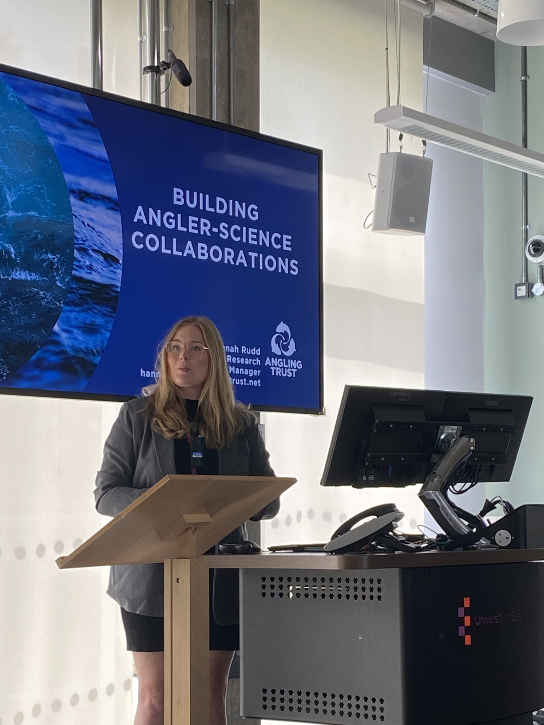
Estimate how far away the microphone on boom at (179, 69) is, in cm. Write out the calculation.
Endpoints: (169, 53), (190, 85)
True size ≈ 14.1 cm
Size in pixels = √((190 − 169)² + (85 − 53)²) = 38 px
Focal length ≈ 1070 px
Depth = focal length × true size ÷ size in pixels = 1070 × 14.1 ÷ 38 = 397.0 cm
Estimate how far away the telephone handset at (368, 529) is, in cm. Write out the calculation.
Endpoints: (324, 552), (400, 511)
True size ≈ 20.4 cm
Size in pixels = √((400 − 324)² + (552 − 511)²) = 86 px
Depth = focal length × true size ÷ size in pixels = 1070 × 20.4 ÷ 86 = 253.8 cm
